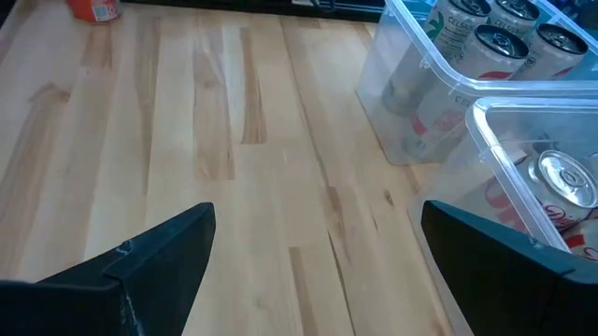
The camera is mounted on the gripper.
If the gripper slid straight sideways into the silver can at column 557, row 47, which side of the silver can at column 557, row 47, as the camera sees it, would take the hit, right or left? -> Left
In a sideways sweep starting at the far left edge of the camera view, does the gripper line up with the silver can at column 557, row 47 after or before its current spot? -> After
